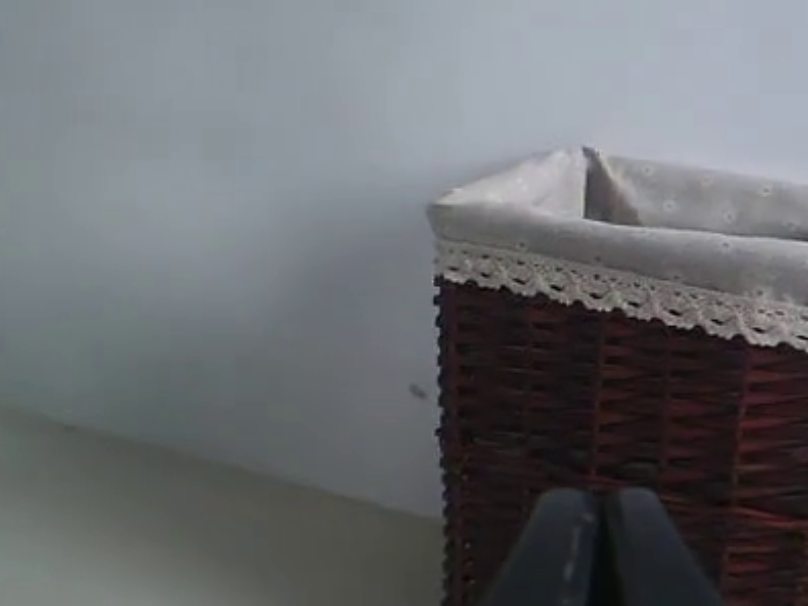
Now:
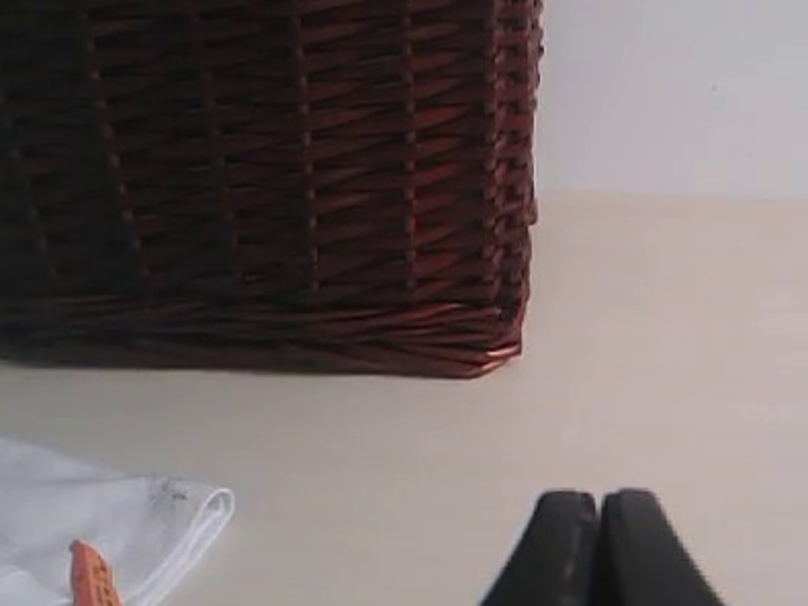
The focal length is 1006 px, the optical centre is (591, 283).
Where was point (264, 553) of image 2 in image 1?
out of view
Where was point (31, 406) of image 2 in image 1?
out of view
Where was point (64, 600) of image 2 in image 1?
out of view
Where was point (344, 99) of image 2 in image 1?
out of view
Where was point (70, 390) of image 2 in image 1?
out of view
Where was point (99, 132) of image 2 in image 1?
hidden
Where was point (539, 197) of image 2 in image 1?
out of view
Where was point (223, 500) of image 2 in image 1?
out of view
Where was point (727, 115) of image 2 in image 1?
out of view
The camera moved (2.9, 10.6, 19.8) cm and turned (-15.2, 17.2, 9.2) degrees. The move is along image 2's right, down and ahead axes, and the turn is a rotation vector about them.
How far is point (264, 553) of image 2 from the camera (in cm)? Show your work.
Same point in image 1: out of view, so can't triangulate
Depth by eye ≈ 38.6 cm
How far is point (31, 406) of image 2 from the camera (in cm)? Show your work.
Same point in image 1: out of view, so can't triangulate
Depth by eye ≈ 46.0 cm
